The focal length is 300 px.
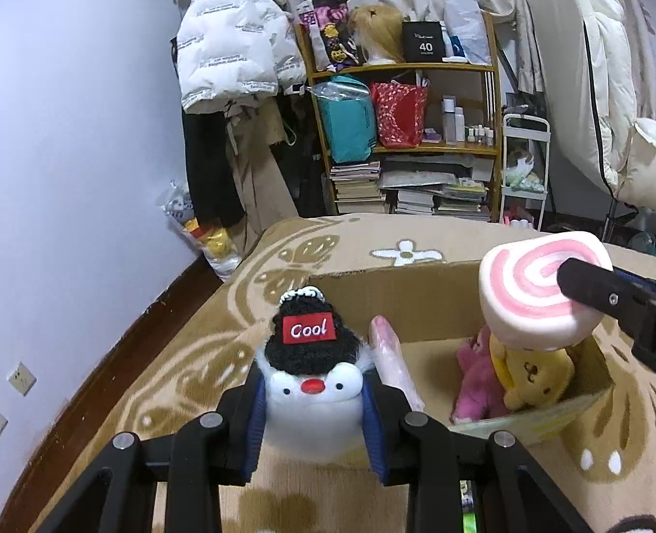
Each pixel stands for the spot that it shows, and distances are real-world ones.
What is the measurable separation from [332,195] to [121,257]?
87.6 cm

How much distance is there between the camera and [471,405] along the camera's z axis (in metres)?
0.22

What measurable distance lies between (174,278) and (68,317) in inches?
20.85

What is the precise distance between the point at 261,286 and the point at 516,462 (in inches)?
17.97

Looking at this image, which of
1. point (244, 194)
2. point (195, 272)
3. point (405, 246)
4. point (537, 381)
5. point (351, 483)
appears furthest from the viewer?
point (195, 272)

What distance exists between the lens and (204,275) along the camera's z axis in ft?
4.35

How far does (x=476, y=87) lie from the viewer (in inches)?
38.90

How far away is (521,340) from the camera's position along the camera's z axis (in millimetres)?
113

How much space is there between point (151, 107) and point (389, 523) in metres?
1.37

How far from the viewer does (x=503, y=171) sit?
94.6 cm

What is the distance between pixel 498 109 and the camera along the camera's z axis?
820 mm

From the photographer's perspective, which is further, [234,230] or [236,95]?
[234,230]

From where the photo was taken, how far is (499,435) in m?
0.06

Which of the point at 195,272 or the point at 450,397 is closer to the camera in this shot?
the point at 450,397

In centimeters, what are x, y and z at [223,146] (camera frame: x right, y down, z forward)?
(-36.8, -43.4, 96.3)

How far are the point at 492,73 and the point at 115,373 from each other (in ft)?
5.81

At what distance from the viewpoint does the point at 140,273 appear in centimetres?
101.9

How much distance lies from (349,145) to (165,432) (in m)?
1.04

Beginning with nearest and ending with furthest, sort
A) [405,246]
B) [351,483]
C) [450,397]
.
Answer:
[351,483]
[450,397]
[405,246]

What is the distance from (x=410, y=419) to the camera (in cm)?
7.4

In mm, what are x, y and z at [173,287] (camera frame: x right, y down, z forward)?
(-672, 84, 1176)

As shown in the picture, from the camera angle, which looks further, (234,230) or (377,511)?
(234,230)

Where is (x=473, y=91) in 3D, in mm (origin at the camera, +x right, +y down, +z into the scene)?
(626, -753, 1004)
